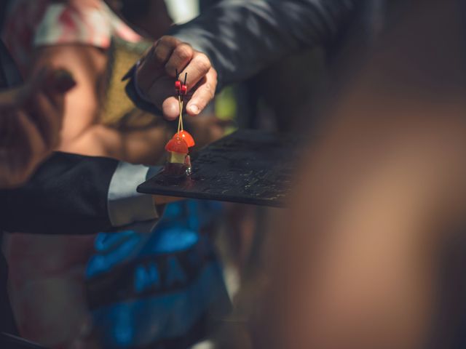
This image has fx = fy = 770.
What is the longest dimension of the white shirt cuff in cm? No need to be exact. Don't use digits. seven centimetres
is the food appetizer on skewer at x=179, y=141 thinner than 5 centimetres across
Write 1 for yes and 0 for no. 1
How much length does the food appetizer on skewer at x=179, y=141 have in cm? No need to be exact. Don't use digits. ten centimetres
distance camera the dark slate serving board
Answer in cm. No need to be exact. Don't use digits. seventy-nine centimetres
Tell me the distance from the viewpoint to the food appetizer on skewer at x=179, y=141. Answer in cm. No need to be exact. Don't use digits. seventy-seven centimetres
